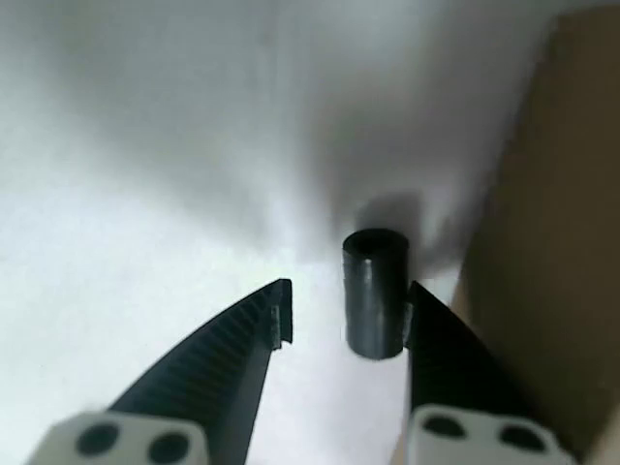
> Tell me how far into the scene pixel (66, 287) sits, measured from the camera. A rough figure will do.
0.14 meters
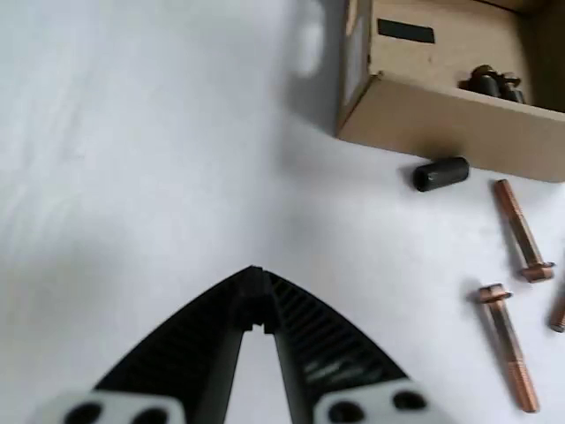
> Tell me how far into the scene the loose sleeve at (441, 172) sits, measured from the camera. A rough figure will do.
0.26 meters
